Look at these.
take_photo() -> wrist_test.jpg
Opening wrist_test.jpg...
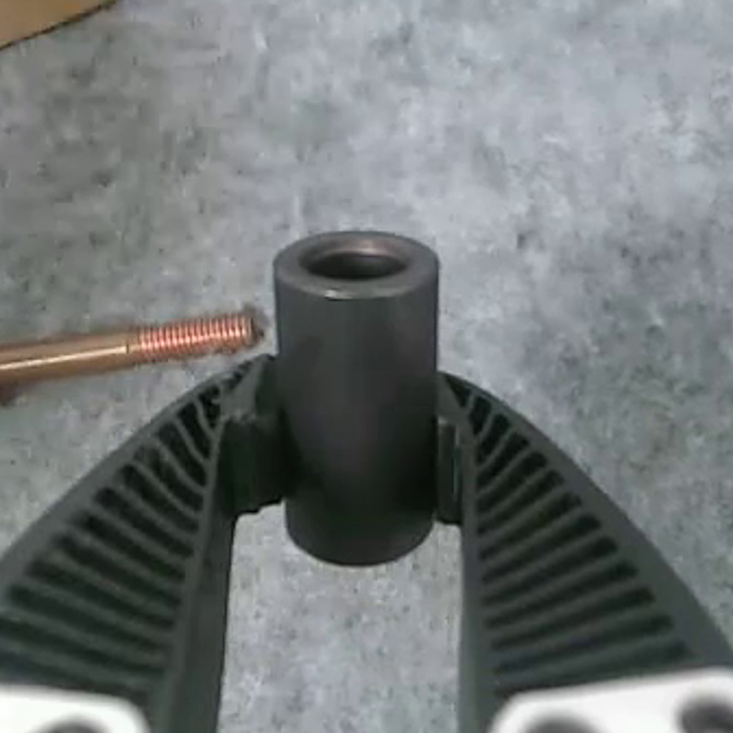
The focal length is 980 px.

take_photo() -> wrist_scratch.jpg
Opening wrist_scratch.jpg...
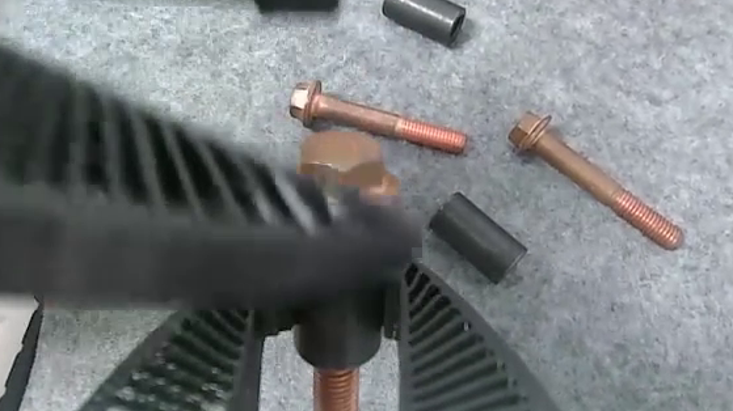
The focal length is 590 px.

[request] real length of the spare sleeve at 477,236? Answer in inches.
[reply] 1.3 inches
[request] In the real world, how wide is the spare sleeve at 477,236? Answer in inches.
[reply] 0.7 inches
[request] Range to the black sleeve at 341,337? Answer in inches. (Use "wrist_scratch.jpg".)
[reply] 4.6 inches
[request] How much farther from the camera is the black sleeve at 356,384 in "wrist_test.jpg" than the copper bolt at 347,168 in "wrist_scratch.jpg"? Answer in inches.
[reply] 0.9 inches
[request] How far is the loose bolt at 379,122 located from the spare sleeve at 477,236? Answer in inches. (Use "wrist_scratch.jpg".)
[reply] 2.5 inches
